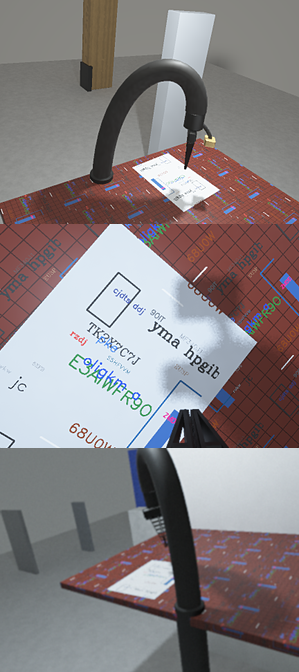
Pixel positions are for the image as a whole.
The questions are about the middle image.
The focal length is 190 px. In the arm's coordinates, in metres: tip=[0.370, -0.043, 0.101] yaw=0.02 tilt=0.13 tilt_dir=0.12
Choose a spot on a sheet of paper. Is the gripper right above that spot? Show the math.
Sheet of paper: at (93, 379)
Spot straight below the gripper: (168, 362)
Error right in the picture ≈ -0.080 m
Error up in the picture ≈ -0.013 m
Picture right, in the arm's axes = (cos(yaw), sin(yaw)) = (cos(0.02), sin(0.02)) = (1.000, 0.020)
Picture up, in the arm's axes = (-sin(yaw), cos(yaw)) = (-0.020, 1.000)
Move = error right × picture right + error up × picture up = -0.080 × (1.000, 0.020) + (-0.013) × (-0.020, 1.000) = (-0.080, -0.015) m
New position = tip + move = (0.370, -0.043) + (-0.080, -0.015) = (0.290, -0.058) m
Distance to move = √((-0.080)² + (-0.015)²) = 0.081 m
Lined up (within 0.02 m)? 0.081 ≥ 0.02, so no
